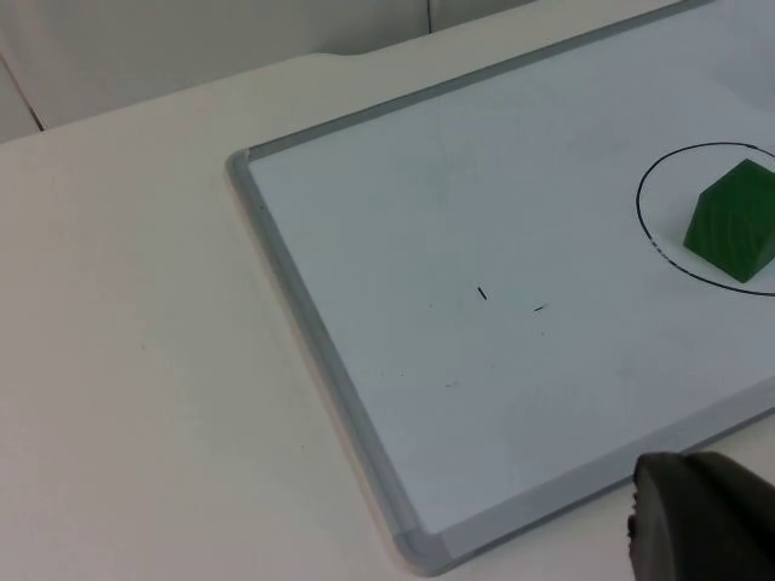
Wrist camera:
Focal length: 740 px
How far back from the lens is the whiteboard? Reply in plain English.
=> 51.4 cm or so.
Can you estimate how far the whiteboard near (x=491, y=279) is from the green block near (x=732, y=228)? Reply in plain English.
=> About 15.4 cm apart.
